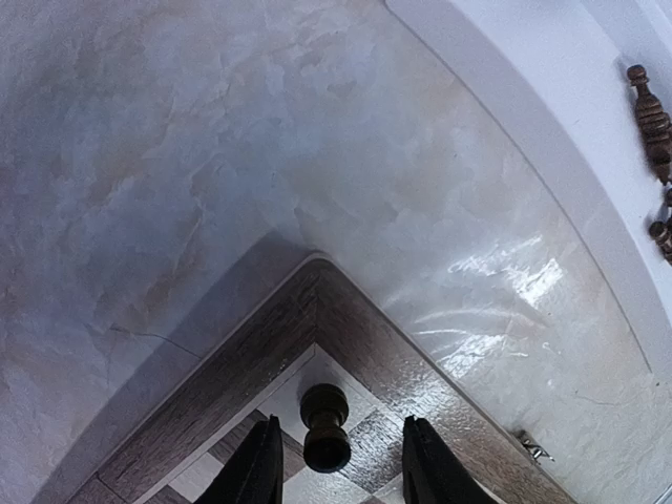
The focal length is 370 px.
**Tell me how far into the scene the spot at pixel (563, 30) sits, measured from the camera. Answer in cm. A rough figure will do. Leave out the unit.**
14

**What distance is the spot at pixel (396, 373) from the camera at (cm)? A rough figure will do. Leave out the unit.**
12

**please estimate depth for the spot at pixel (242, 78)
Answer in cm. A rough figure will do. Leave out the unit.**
14

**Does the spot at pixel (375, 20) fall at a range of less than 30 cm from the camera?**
yes

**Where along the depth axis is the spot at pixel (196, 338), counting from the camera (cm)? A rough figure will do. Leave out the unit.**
14

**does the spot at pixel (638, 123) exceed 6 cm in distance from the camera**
yes

